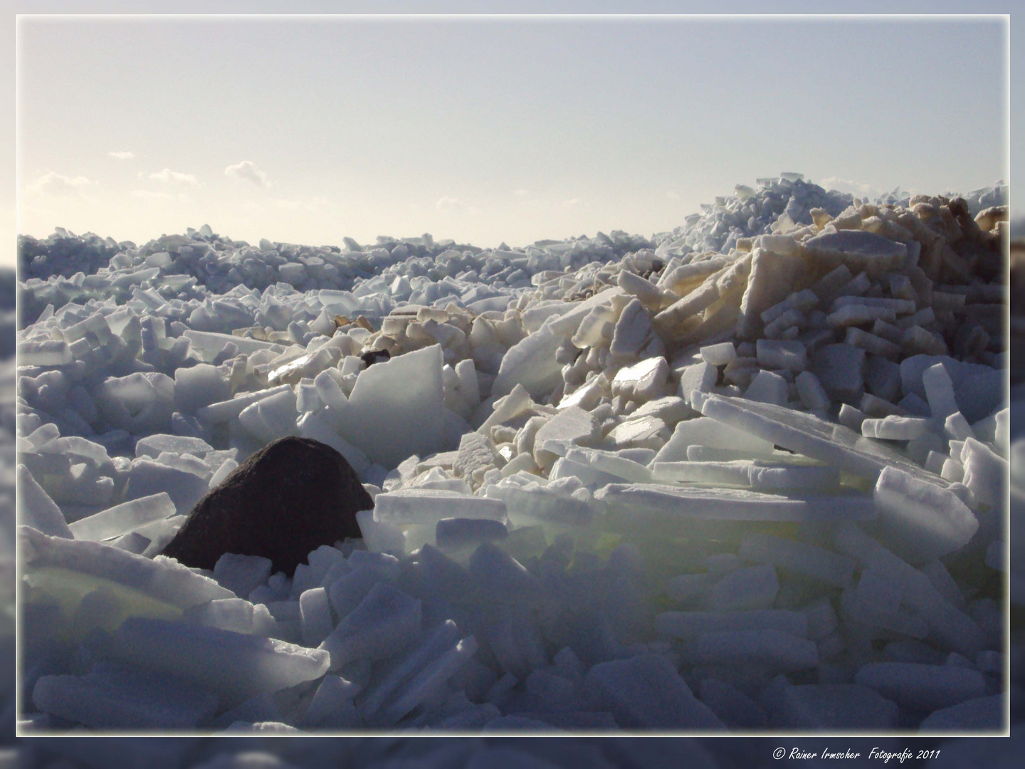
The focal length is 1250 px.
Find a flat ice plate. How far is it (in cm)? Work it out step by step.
Pixel: (734, 503)
Opposite edges: (594, 498), (875, 514)
Apparent size = √((875 − 594)² + (514 − 498)²) = 281 px
Physical size ≈ 91.2 cm
Depth = focal length × physical size ÷ apparent size = 1250 × 91.2 ÷ 281 = 405.7 cm
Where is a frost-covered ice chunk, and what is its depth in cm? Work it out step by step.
Pixel: (218, 656)
Opposite edges: (115, 640), (322, 675)
Apparent size = √((322 − 115)² + (675 − 640)²) = 210 px
Physical size ≈ 59.6 cm
Depth = focal length × physical size ÷ apparent size = 1250 × 59.6 ÷ 210 = 354.8 cm
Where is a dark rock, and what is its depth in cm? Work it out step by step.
Pixel: (276, 507)
Opposite edges: (163, 552), (358, 478)
Apparent size = √((358 − 163)² + (552 − 478)²) = 209 px
Physical size ≈ 75.9 cm
Depth = focal length × physical size ÷ apparent size = 1250 × 75.9 ÷ 209 = 453.9 cm
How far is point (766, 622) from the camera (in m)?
3.844
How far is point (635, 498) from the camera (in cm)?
407.8
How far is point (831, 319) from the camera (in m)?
5.752
